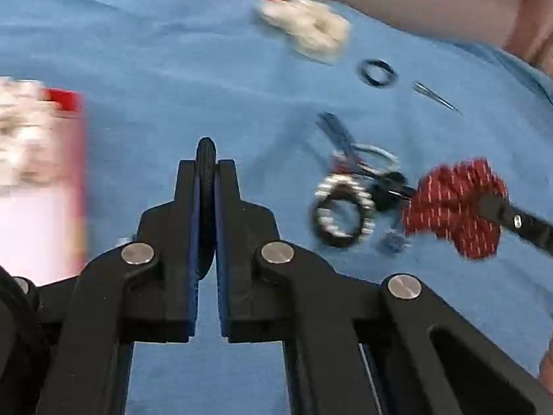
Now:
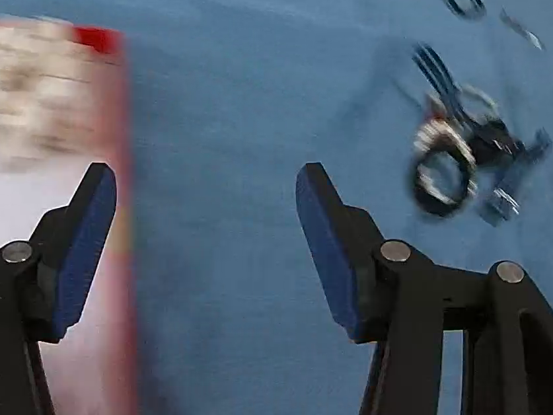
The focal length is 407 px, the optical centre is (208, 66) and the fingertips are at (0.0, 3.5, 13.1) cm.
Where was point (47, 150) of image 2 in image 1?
[24, 181]
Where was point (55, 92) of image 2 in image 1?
[32, 137]
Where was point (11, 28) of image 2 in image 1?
out of view
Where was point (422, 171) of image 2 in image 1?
[321, 213]
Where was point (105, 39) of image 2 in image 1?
[69, 100]
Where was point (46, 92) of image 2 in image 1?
[25, 137]
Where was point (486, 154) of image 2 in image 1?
[385, 200]
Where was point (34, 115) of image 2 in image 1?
[16, 154]
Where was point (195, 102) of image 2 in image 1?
[137, 152]
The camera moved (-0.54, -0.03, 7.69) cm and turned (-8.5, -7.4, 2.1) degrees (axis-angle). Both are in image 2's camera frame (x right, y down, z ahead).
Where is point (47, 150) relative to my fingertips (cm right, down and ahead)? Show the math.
In image 1: (24, 181)
Lens distortion: too large to triangulate
Depth by eye ≈ 19.7 cm
Right of the camera ≈ -8.4 cm
Down from the camera ≈ 4.4 cm
Offset = (right, down, depth) - fingertips = (-8.4, 4.4, 19.7) - (0.0, 3.5, 13.1) = (-8.4, 0.9, 6.6) cm
Would the fingertips close on that exact spot? no
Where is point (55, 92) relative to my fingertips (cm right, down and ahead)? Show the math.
In image 1: (32, 137)
Lens distortion: too large to triangulate
Depth by eye ≈ 20.3 cm
Right of the camera ≈ -8.1 cm
Down from the camera ≈ 1.4 cm
Offset = (right, down, depth) - fingertips = (-8.1, 1.4, 20.3) - (0.0, 3.5, 13.1) = (-8.1, -2.1, 7.2) cm
Would the fingertips close on that exact spot? no
